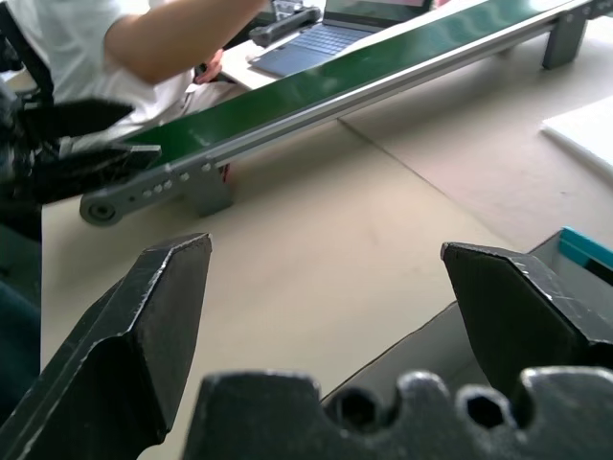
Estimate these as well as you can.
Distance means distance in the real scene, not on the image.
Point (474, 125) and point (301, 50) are 439 mm apart.
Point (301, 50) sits 737 mm from the camera.
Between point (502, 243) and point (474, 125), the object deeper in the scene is point (474, 125).
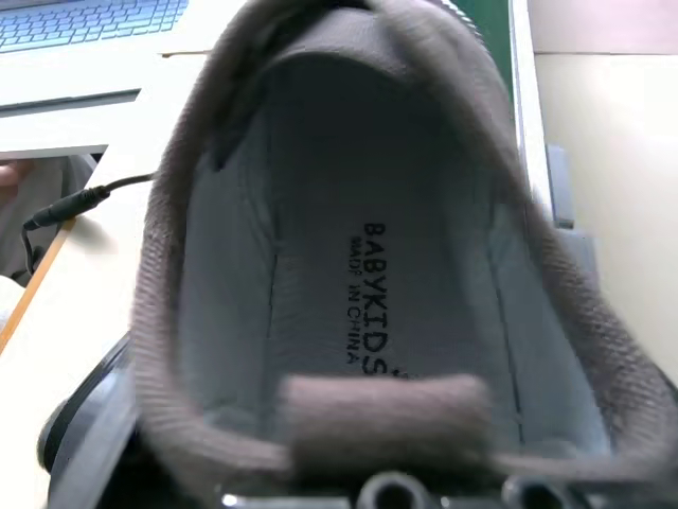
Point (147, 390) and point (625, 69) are 338 mm apart.
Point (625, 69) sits 275 mm from the camera.
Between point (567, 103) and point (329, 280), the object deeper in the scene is point (567, 103).
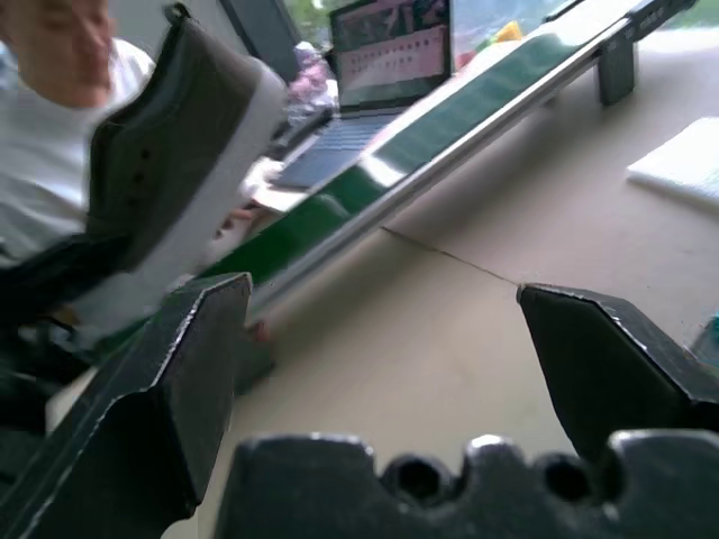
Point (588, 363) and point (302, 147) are 814 mm apart.
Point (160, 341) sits 65 mm from the camera.
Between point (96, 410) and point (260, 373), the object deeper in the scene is point (260, 373).
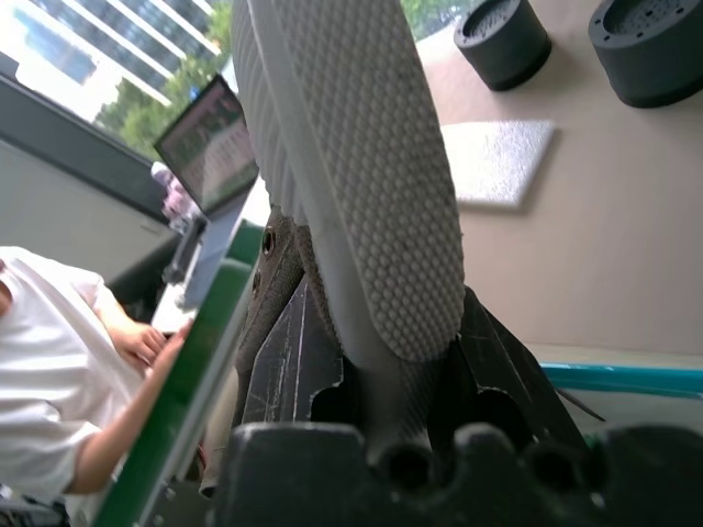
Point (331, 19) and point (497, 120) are 371 mm apart.
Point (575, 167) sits 311 mm from the camera.
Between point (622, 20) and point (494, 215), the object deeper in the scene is point (494, 215).
